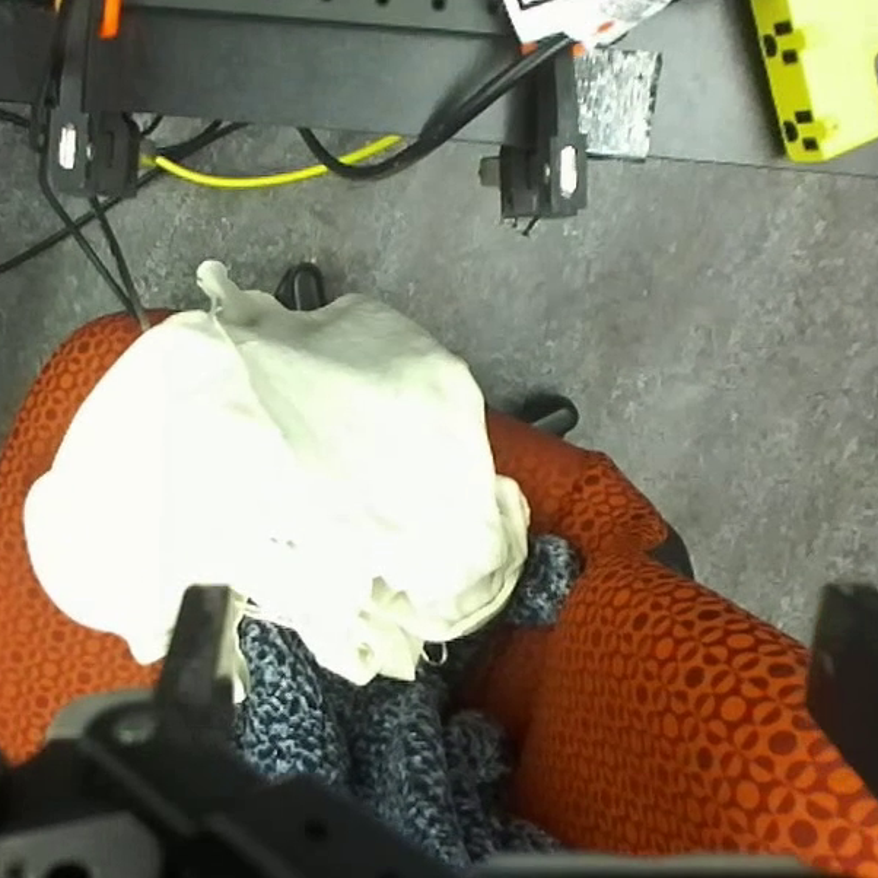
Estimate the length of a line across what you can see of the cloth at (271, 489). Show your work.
Physical size ≈ 34.3 cm
Opposite edges: (100, 381), (483, 622)
Size in the image = √((483 − 100)² + (622 − 381)²) = 453 px
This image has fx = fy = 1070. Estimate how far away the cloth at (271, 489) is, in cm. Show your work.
Depth = focal length × physical size / size in the image = 1070 × 34.3 / 453 = 81.0 cm
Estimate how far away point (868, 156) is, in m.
0.512
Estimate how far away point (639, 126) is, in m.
0.498
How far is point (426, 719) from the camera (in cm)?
76.4
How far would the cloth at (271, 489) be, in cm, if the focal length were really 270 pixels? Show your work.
Depth = focal length × physical size / size in the image = 270 × 34.3 / 453 = 20.4 cm
